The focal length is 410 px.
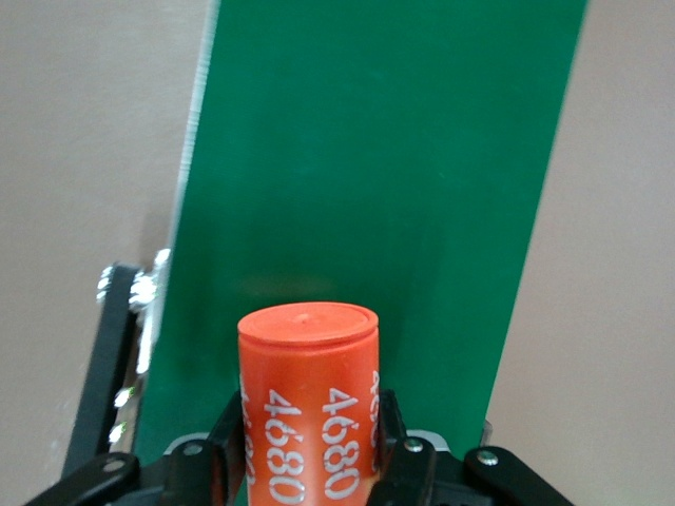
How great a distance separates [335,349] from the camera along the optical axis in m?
0.117

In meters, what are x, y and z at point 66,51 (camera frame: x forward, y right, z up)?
(0.193, -0.131, 0.099)

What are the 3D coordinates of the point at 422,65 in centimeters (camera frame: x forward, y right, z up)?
(16.2, 3.2, 7.6)

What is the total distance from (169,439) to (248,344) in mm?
70

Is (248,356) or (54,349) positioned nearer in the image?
(248,356)

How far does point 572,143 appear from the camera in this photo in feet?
0.887

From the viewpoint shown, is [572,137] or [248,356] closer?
[248,356]

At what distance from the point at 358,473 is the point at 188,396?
0.241ft

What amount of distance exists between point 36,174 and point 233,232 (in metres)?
0.120

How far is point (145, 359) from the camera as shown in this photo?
0.153 m

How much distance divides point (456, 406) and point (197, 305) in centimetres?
12.1

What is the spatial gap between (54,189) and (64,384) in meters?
0.101

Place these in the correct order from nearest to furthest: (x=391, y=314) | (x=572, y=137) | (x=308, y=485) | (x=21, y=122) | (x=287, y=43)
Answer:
(x=308, y=485) < (x=287, y=43) < (x=391, y=314) < (x=21, y=122) < (x=572, y=137)

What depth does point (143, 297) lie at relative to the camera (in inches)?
7.01

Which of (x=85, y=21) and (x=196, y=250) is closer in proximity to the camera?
(x=196, y=250)

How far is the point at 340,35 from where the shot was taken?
0.154m

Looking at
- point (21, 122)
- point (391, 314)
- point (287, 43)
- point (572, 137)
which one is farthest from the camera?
point (572, 137)

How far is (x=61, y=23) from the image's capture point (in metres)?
0.191

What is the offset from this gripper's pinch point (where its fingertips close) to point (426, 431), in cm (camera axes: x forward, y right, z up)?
(1.7, 4.8, -1.5)

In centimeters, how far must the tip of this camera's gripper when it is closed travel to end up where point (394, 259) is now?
7.0

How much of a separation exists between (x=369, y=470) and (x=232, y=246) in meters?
0.091

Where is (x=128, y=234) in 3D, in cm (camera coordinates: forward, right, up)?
(21.0, -11.0, 1.2)

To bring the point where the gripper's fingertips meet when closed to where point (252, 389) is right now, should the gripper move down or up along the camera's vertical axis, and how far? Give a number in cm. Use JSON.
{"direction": "up", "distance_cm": 2.2}

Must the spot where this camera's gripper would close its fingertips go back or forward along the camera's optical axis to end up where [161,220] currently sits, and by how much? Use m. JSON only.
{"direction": "forward", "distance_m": 0.049}

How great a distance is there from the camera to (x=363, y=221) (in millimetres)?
164

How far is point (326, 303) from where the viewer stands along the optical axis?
15.8 centimetres

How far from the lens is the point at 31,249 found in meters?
0.200
